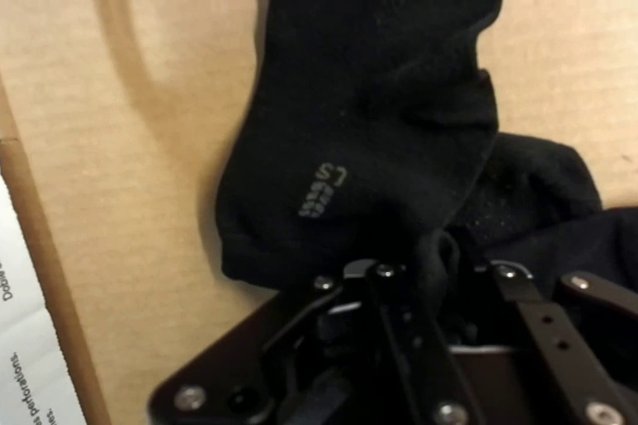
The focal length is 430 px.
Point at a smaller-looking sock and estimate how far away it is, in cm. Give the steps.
Pixel: (536, 192)
Edge pixels: (469, 197), (584, 162)
Size in pixels = sqrt((584 - 469)**2 + (197 - 162)**2) = 120 px
True size ~ 4.3 cm
Depth = focal length * true size / size in pixels = 430 * 4.3 / 120 = 15.4 cm
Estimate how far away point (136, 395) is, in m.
0.203
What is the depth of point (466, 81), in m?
0.152
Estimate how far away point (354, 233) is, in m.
0.162
